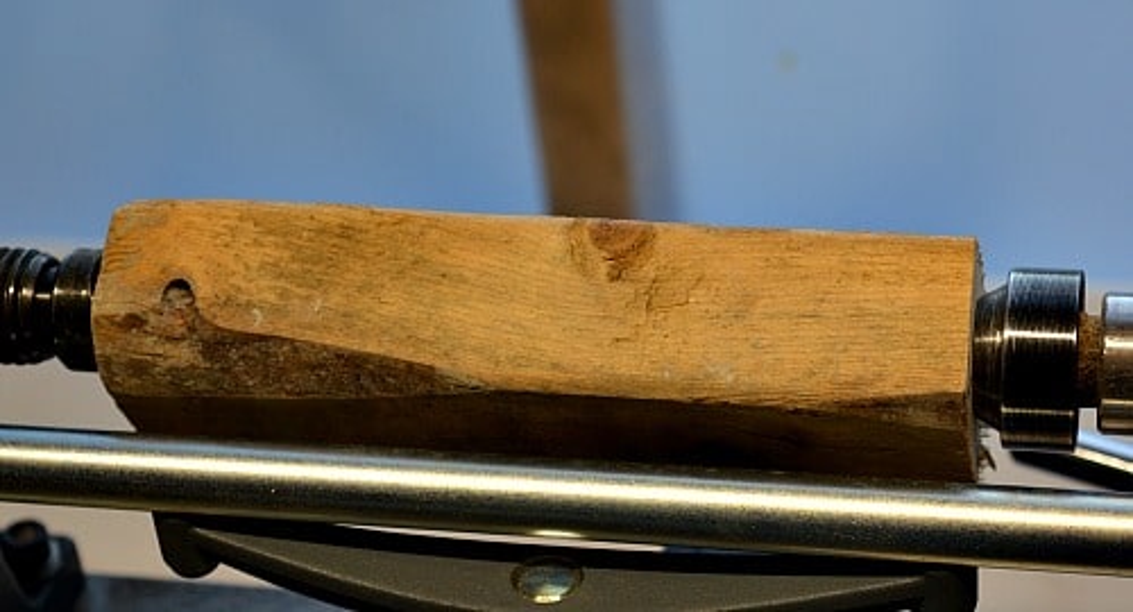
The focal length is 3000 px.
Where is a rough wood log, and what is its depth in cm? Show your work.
Pixel: (542, 338)
Edges: (94, 311), (964, 359)
Size in pixels = sqrt((964 - 94)^2 + (359 - 311)^2) = 871 px
Physical size: about 20.0 cm
Distance from the camera = focal length * physical size / size in pixels = 3000 * 20.0 / 871 = 68.9 cm
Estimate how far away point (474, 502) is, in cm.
69.3
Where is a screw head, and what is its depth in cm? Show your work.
Pixel: (547, 579)
Edges: (513, 581), (581, 576)
Size in pixels = sqrt((581 - 513)^2 + (581 - 576)^2) = 68 px
Physical size: about 1.6 cm
Distance from the camera = focal length * physical size / size in pixels = 3000 * 1.6 / 68 = 70.6 cm
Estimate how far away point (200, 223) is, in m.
0.71
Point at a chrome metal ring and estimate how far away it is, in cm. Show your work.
Pixel: (1029, 359)
Edges: (1025, 447), (1034, 270)
Size in pixels = sqrt((1034 - 1025)^2 + (447 - 270)^2) = 177 px
Physical size: about 3.9 cm
Distance from the camera = focal length * physical size / size in pixels = 3000 * 3.9 / 177 = 66.1 cm
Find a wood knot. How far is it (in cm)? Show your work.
Pixel: (610, 245)
Edges: (572, 248), (651, 245)
Size in pixels = sqrt((651 - 572)^2 + (248 - 245)^2) = 79 px
Physical size: about 1.8 cm
Distance from the camera = focal length * physical size / size in pixels = 3000 * 1.8 / 79 = 68.4 cm
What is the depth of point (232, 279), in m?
0.70
